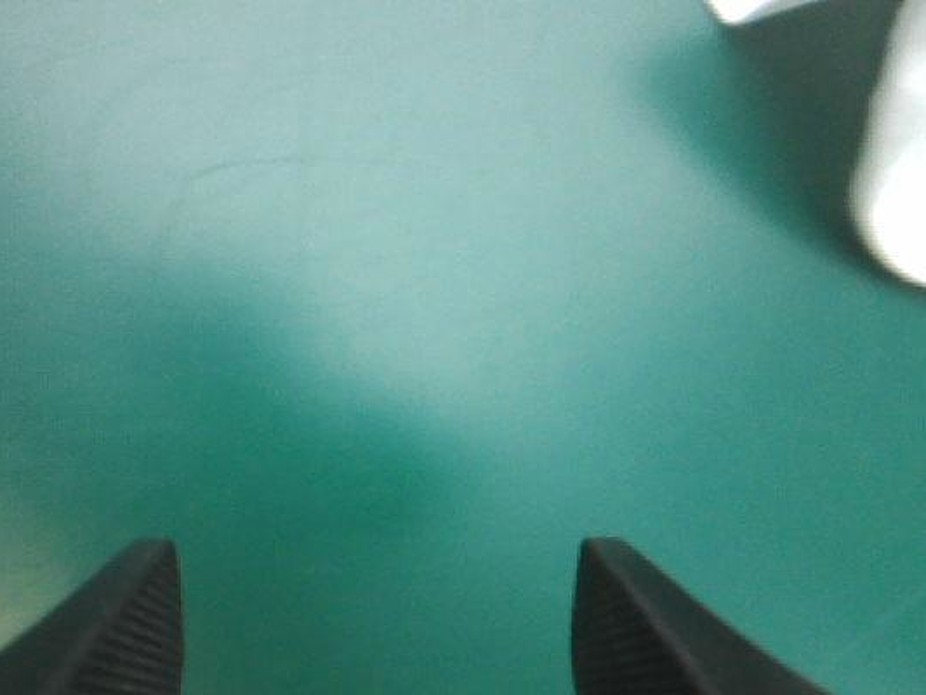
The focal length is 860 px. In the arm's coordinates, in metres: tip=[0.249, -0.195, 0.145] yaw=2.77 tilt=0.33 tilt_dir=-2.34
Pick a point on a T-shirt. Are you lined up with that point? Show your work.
T-shirt: pixel (909, 174)
Where the gripper would land: (342, 498)
Offset right in the image ≈ 0.128 m
Offset up in the image ≈ 0.068 m
Image right, in the arm's axes = (cos(yaw), sin(yaw)) = (cos(2.77), sin(2.77)) = (-0.932, 0.363)
Image up, in the arm's axes = (-sin(yaw), cos(yaw)) = (-0.363, -0.932)
Move = offset right × image right + offset up × image up = 0.128 × (-0.932, 0.363) + 0.068 × (-0.363, -0.932) = (-0.144, -0.017) m
Target = tip + move = (0.249, -0.195) + (-0.144, -0.017) = (0.105, -0.212) m
Distance to move = √((-0.144)² + (-0.017)²) = 0.145 m
Lined up (within 0.02 m)? 0.145 ≥ 0.02, so no
